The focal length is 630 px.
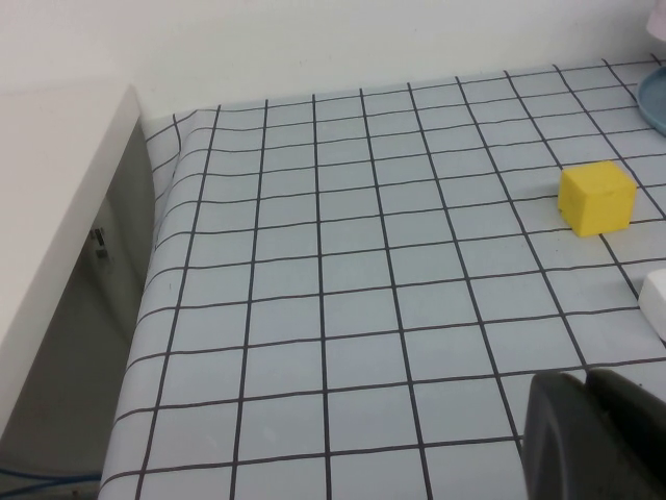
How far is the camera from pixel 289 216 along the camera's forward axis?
0.498 metres

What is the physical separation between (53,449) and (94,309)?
1.038 ft

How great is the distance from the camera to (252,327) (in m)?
0.406

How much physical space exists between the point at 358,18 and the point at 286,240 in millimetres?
272

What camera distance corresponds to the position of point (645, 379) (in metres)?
0.346

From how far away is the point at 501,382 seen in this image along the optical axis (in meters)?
0.353

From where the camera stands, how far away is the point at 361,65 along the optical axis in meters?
0.652

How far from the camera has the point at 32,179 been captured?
0.511 metres

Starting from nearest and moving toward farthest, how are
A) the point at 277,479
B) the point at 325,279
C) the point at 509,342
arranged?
the point at 277,479
the point at 509,342
the point at 325,279

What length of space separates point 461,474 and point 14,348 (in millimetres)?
265

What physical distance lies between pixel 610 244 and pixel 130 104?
468 mm

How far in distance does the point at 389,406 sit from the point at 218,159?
317mm

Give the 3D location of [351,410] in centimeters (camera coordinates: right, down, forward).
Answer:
(0.8, 8.5, 34.8)

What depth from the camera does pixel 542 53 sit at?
2.146ft

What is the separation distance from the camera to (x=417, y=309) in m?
0.404

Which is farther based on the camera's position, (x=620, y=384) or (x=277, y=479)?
(x=277, y=479)

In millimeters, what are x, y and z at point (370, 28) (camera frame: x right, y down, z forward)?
(35, -225, 629)

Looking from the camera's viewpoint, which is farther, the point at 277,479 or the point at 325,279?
the point at 325,279

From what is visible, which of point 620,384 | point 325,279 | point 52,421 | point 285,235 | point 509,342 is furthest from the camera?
point 52,421

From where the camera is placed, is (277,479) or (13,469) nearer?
(277,479)

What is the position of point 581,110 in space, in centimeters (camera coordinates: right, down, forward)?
(22.3, -13.2, 58.1)

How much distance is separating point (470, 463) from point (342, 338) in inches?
4.35

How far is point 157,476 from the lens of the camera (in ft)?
1.077
